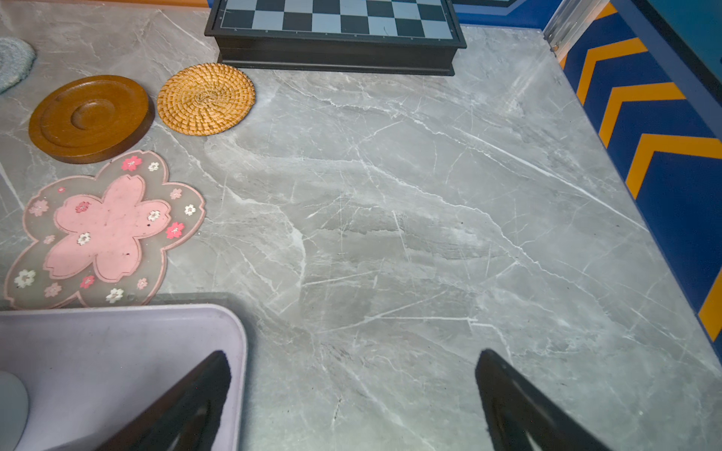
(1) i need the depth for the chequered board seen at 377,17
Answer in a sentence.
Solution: It's about 33.0 cm away.
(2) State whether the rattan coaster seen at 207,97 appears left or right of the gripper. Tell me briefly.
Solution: From what I can see, left.
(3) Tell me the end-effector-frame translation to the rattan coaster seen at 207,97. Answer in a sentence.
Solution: Using the gripper's own axes, the move from the fingertips to the rattan coaster seen at 207,97 is 16.7 cm to the left, 7.1 cm up and 26.5 cm forward.
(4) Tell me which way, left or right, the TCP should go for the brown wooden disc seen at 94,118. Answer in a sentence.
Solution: It's left for the brown wooden disc seen at 94,118.
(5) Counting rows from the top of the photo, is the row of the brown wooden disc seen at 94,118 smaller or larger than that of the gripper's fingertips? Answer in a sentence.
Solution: The row number is smaller for the brown wooden disc seen at 94,118.
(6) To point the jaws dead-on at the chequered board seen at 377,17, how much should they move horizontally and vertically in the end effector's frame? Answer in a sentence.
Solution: To line the gripper up with the chequered board seen at 377,17 in its own frame, it should move 3.7 cm to the right and 15.7 cm up.
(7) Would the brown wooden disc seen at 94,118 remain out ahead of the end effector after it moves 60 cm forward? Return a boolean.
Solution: False
